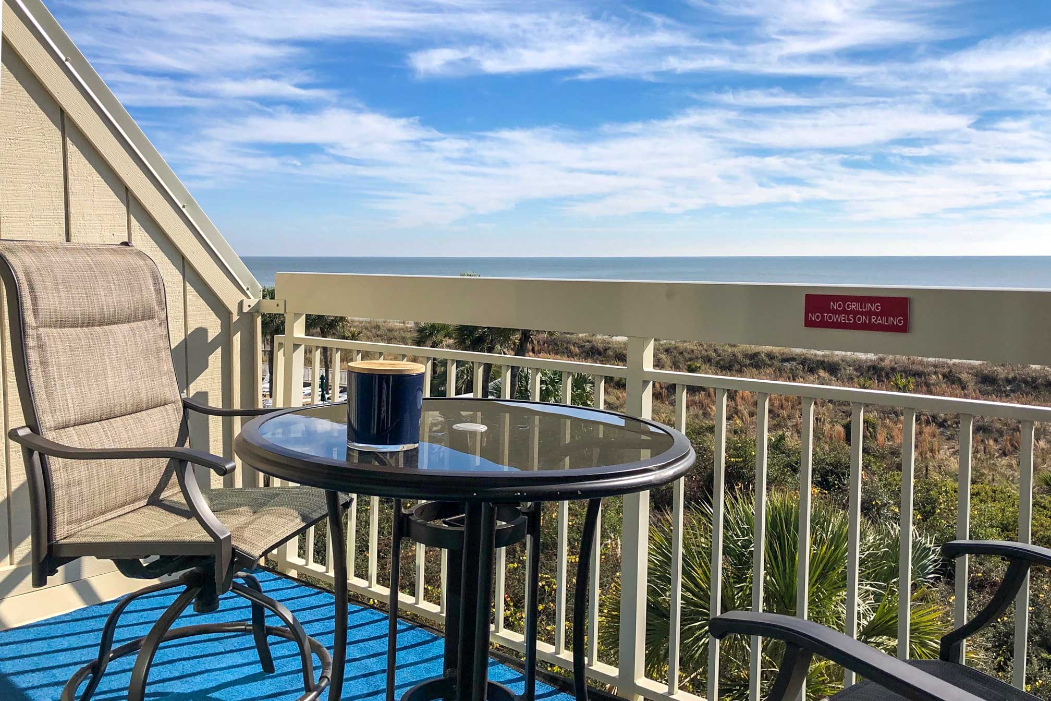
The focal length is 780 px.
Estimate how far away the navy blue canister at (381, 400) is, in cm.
148.6
